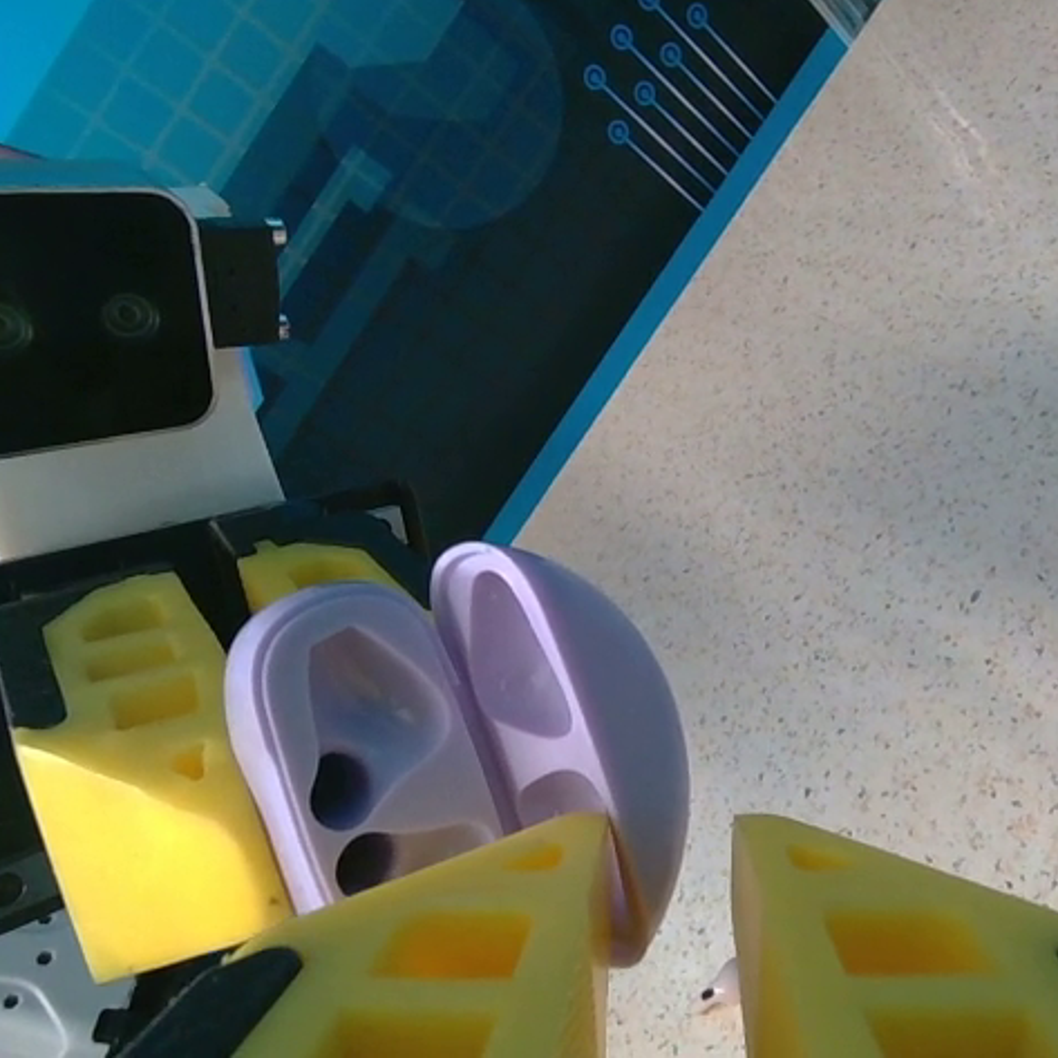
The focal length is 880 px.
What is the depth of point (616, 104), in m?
0.690
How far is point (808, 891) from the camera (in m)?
0.071
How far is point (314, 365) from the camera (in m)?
0.661
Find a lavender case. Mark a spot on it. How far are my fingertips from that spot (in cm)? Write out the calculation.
Where the fingertips would meet: at (671, 855), depth ≈ 9.3 cm
Lavender case: at (403, 739), depth ≈ 9.5 cm
Forward = object depth - fingertip depth = 9.5 - 9.3 = 0.2 cm
Right of the fingertips ≈ -2.9 cm
Down from the fingertips ≈ -1.2 cm
Distance = √(forward² + right² + down²) = √(0.2² + (-2.9)² + (-1.2)²) = 3.1 cm
